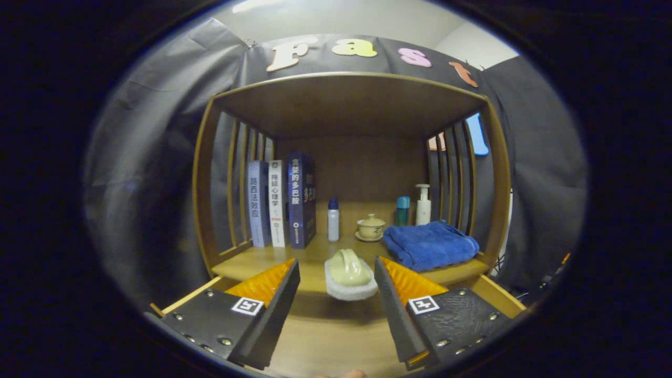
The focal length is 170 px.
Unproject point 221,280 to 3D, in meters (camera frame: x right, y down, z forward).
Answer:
(-0.210, 0.172, 0.216)

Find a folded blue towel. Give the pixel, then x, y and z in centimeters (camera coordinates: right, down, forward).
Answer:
(430,244), at (16.6, 10.1, 27.1)

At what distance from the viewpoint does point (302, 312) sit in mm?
268

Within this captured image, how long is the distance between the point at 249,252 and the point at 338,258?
0.22 meters

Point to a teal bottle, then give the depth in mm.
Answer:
[402, 210], 469 mm

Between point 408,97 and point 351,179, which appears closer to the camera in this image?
point 408,97

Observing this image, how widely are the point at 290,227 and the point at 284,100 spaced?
1.084ft

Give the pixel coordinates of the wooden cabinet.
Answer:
(346,100)

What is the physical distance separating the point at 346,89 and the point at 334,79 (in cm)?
4.2

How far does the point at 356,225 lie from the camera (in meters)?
0.55

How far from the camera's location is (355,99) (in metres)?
0.30

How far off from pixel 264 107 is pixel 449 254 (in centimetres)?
50.3

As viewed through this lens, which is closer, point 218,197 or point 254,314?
point 254,314

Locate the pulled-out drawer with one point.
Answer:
(326, 336)

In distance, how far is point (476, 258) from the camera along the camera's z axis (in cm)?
24.6

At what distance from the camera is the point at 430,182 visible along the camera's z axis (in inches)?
20.50

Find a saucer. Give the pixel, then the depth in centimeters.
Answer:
[368,240], 43.4 centimeters

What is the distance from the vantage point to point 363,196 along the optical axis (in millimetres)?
556

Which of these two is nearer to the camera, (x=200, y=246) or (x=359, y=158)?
(x=200, y=246)

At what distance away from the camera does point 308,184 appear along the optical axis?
450mm

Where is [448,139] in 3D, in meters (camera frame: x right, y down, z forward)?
(0.310, -0.186, 0.394)

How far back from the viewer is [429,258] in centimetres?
24.2

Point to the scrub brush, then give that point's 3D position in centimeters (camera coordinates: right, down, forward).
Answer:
(349, 273), at (1.4, 12.1, 21.1)
